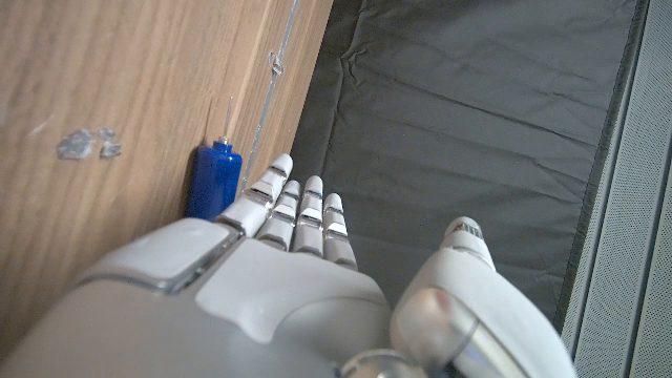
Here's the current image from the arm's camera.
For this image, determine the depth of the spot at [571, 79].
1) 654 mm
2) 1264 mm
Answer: 1
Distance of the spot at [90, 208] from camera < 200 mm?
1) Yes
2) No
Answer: 1
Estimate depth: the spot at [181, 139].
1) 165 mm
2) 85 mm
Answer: 1
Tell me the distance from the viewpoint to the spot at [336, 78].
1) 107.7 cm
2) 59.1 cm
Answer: 2
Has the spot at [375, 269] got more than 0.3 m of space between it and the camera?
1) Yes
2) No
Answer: 1
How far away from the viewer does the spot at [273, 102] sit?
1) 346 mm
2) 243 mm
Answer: 1
